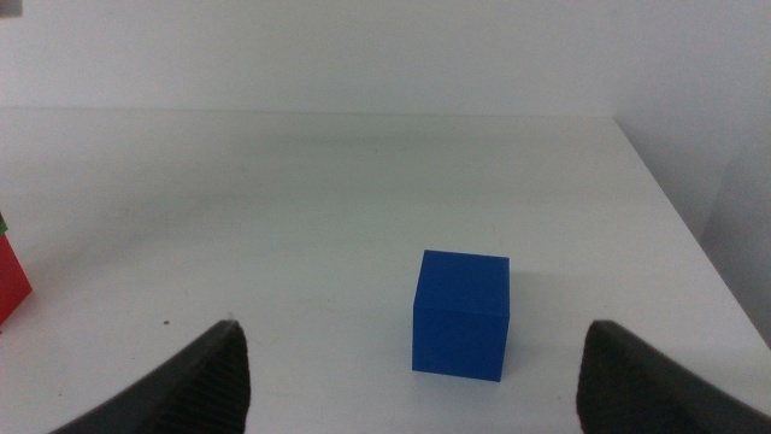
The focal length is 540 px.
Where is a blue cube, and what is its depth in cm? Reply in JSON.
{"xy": [459, 315], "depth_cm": 27.9}
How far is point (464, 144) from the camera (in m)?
0.568
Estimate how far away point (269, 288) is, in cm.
37.4
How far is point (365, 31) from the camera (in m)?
0.588
